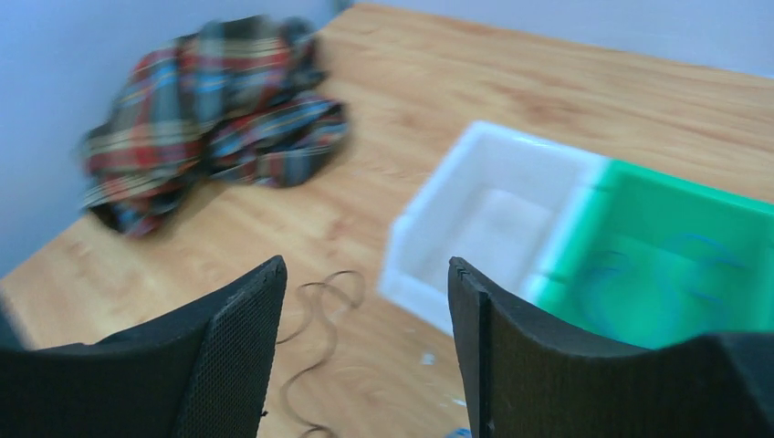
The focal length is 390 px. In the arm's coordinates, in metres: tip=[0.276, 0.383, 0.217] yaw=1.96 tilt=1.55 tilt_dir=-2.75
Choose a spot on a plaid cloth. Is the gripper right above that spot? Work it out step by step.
Plaid cloth: at (221, 116)
Where the gripper would land: (423, 404)
Offset right in the image ~ -0.205 m
Offset up in the image ~ 0.293 m
Image right, in the arm's axes = (cos(yaw), sin(yaw)) = (cos(1.96), sin(1.96)) = (-0.379, 0.925)
Image up, in the arm's axes = (-sin(yaw), cos(yaw)) = (-0.925, -0.379)
Move = offset right * image right + offset up * image up = -0.205 * (-0.379, 0.925) + 0.293 * (-0.925, -0.379) = (-0.193, -0.301) m
New position = tip + move = (0.276, 0.383) + (-0.193, -0.301) = (0.083, 0.082) m
Length of the move = sqrt((-0.193)**2 + (-0.301)**2) = 0.358 m
Lined up (within 0.02 m)? 0.358 >= 0.02, so no
